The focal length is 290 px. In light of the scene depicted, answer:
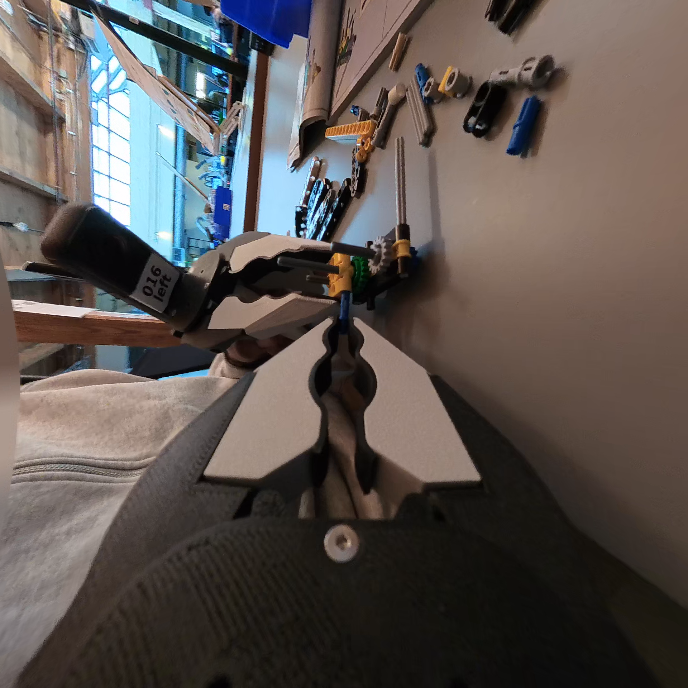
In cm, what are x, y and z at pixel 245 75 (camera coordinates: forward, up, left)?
(141.7, 131.9, 48.5)

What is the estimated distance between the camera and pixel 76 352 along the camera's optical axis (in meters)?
4.82

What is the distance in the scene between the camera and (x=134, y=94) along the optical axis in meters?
4.84

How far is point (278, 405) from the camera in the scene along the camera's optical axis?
83 mm

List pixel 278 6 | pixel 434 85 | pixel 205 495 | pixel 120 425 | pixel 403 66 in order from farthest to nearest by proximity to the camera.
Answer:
pixel 278 6, pixel 120 425, pixel 403 66, pixel 434 85, pixel 205 495

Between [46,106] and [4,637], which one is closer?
[4,637]

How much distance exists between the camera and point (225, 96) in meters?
4.22

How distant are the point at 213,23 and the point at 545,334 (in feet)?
20.39

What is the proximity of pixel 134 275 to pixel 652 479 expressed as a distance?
10.91 inches

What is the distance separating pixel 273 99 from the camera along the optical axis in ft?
2.06

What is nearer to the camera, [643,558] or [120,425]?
[643,558]

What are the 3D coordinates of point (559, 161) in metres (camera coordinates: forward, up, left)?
(0.087, 0.055, -0.065)

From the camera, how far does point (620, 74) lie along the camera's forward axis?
0.244 feet

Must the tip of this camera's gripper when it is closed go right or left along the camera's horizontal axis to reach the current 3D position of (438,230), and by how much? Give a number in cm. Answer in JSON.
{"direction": "right", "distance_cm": 4.4}

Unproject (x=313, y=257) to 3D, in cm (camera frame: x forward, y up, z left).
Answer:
(17.4, 5.2, 1.8)

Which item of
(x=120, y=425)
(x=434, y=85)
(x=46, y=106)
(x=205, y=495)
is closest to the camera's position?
(x=205, y=495)

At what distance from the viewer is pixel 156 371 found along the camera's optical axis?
1.12 meters

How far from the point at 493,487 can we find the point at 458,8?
0.20 metres

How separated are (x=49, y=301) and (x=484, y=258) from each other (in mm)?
6874

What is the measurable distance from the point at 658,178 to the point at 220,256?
0.772 feet

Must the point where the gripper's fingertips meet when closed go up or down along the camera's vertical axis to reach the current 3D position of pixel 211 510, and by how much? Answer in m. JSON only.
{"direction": "down", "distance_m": 0.048}

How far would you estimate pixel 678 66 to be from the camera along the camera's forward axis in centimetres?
6.5

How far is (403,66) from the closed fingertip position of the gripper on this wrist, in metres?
0.15

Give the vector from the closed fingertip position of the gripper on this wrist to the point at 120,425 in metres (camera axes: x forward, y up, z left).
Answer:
(0.102, -0.087, 0.197)

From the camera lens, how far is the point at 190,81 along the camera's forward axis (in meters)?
4.58

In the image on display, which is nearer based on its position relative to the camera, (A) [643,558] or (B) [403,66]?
(A) [643,558]

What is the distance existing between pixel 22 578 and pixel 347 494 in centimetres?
18.3
